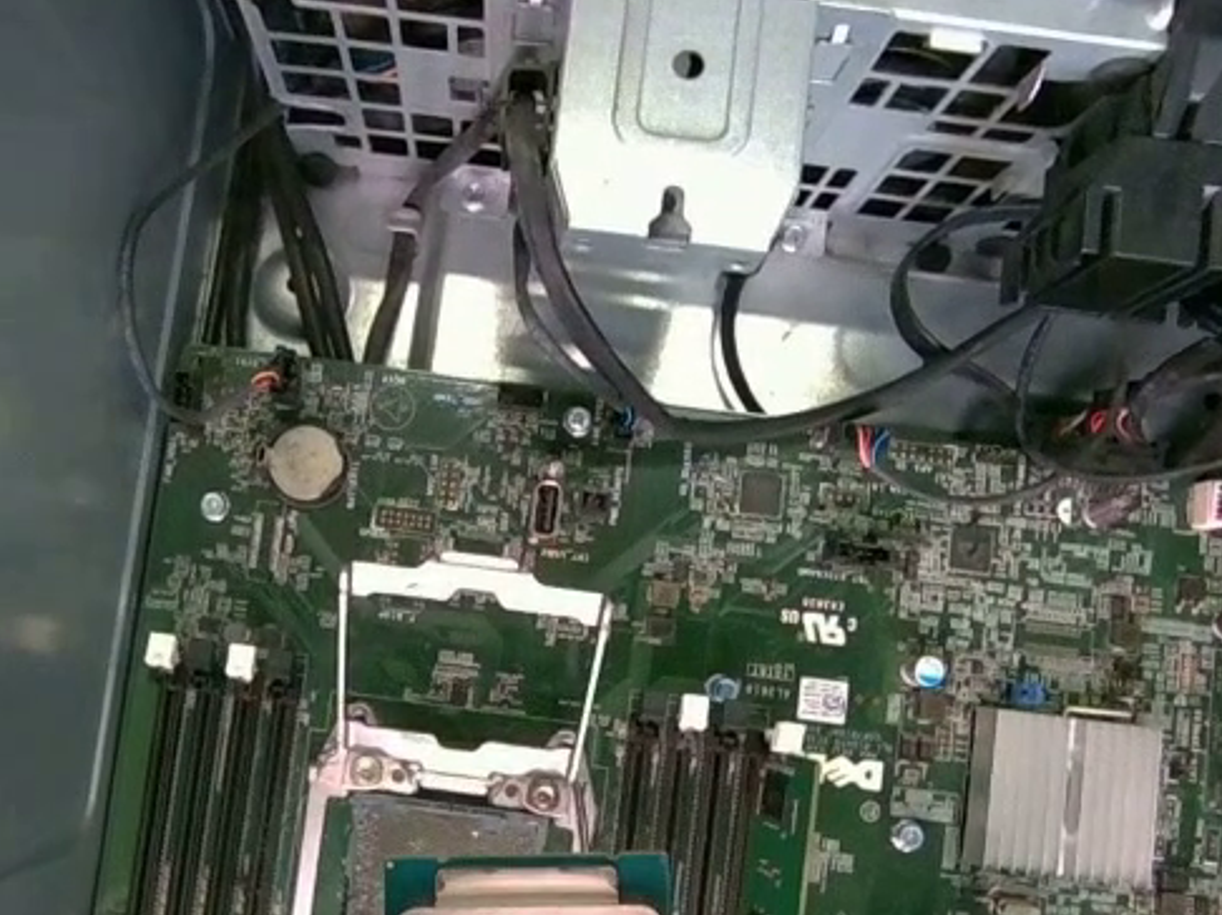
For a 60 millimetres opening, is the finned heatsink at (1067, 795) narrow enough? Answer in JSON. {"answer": true}
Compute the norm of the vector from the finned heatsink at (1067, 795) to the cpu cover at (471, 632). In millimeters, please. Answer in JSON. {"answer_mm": 158}
